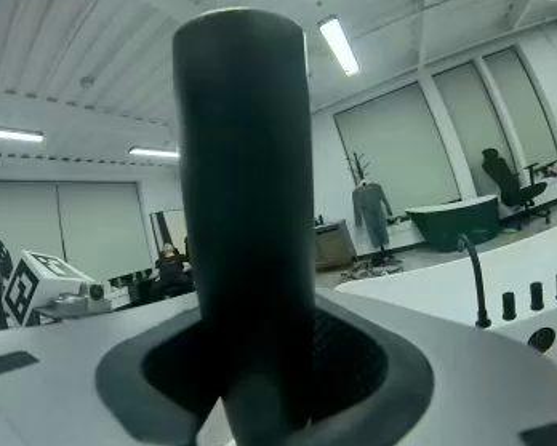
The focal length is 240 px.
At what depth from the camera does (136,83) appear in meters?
2.088

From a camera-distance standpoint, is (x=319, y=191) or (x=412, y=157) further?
(x=319, y=191)

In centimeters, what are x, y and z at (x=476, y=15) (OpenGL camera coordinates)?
(262.4, 250.4, -187.2)

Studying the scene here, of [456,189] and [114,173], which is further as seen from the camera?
[114,173]

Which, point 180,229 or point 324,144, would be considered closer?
point 324,144

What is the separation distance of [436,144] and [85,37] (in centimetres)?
446.2

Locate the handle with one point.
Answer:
[237, 175]

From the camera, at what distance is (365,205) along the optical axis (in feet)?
11.185

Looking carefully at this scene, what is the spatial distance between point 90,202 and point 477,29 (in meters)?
7.102

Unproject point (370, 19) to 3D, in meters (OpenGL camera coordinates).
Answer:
(1.015, 2.100, -1.911)

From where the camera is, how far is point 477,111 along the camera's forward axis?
9.150ft

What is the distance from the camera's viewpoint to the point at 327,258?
12.228 ft

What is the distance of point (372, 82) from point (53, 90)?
427.3cm

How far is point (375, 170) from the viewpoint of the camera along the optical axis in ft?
12.054

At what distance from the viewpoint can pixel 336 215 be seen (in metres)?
4.025

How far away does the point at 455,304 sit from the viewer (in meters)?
1.177

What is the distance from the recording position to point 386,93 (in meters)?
3.332

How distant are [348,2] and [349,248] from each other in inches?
124.86
